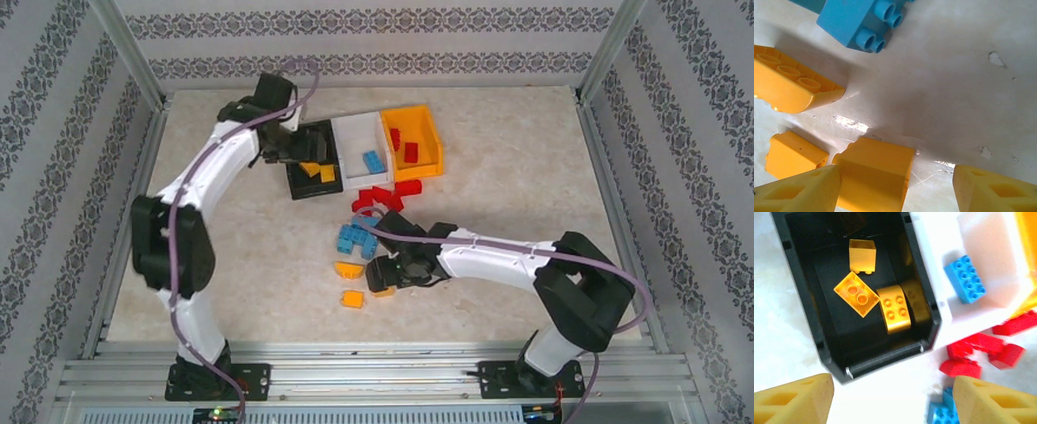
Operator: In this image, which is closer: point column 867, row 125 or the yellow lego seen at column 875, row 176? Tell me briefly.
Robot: The yellow lego seen at column 875, row 176 is closest.
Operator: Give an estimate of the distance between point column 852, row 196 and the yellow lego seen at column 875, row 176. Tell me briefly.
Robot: approx 0.7 in
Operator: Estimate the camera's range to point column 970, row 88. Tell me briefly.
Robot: The depth is 3.9 in.
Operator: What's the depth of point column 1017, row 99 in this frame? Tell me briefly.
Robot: About 3.7 in from the camera.
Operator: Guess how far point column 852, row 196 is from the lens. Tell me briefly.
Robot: 3.7 in or so.
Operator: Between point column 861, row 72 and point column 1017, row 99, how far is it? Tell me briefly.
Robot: It comes to 3.6 in.
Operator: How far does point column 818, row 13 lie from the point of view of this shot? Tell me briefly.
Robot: Roughly 4.3 in.
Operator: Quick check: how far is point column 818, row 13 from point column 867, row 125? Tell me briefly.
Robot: roughly 3.1 in
